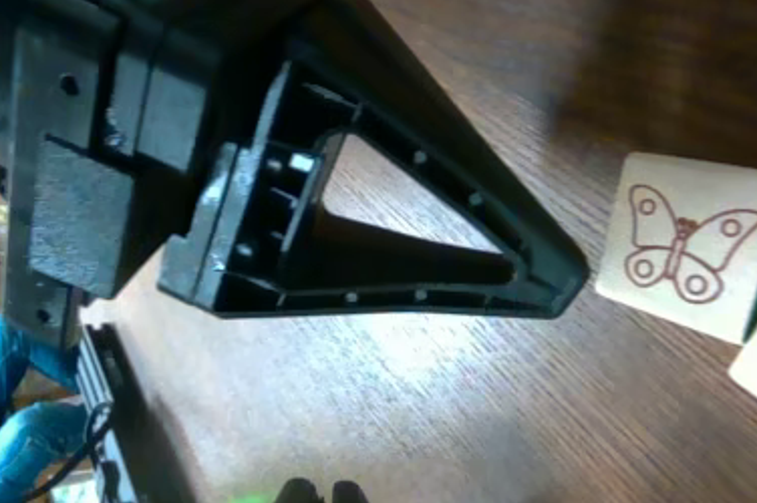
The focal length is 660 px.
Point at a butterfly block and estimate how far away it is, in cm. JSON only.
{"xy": [697, 246], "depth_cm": 11.8}
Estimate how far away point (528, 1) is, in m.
0.184
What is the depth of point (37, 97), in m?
0.097
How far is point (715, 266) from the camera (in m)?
0.116
